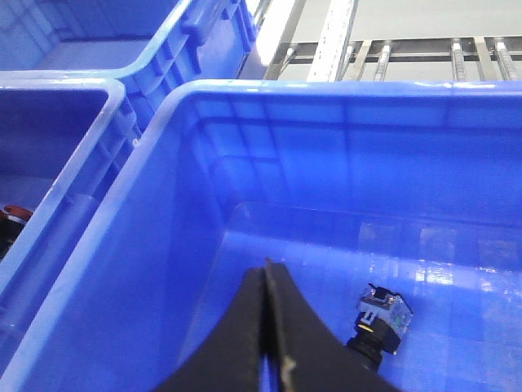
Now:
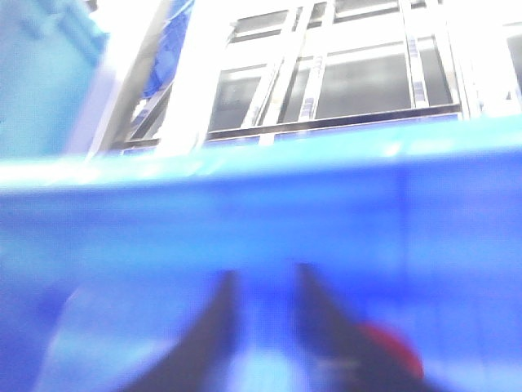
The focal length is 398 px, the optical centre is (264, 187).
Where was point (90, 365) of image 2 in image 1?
[257, 251]
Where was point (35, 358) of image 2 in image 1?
[214, 241]
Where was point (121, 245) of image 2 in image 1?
[328, 155]
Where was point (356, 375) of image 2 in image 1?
on the gripper
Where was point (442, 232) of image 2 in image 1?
out of view
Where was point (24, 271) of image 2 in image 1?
[226, 174]
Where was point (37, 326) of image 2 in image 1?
[219, 218]
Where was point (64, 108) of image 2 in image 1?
[227, 75]
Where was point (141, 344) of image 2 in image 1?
[297, 242]
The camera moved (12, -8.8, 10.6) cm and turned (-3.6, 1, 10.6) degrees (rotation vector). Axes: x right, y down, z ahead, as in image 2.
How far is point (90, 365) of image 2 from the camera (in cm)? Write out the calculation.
In image 1: (257, 251)
Lens distortion: small
Corrected for the turn = (257, 251) rotated by (3.6, -1, -10.6) degrees = (260, 227)
Shift in x = 260 − 90 = 170 px
Pixels from centre = 260 − 264 = -4 px
Depth = (focal length × move right − pixels from centre × move ahead) ÷ shift = (398 × 12 − (-4) × 10.6) ÷ 170 = (4776 − (-42.4)) ÷ 170 = 4818.4 ÷ 170 = 28.3 cm
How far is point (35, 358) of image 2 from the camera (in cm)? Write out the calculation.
In image 1: (214, 241)
Lens distortion: small
Corrected for the turn = (214, 241) rotated by (3.6, -1, -10.6) degrees = (216, 225)
Shift in x = 216 − 35 = 181 px
Pixels from centre = 216 − 264 = -48 px
Depth = (focal length × move right − pixels from centre × move ahead) ÷ shift = (398 × 12 − (-48) × 10.6) ÷ 181 = (4776 − (-508.8)) ÷ 181 = 5284.8 ÷ 181 = 29.2 cm
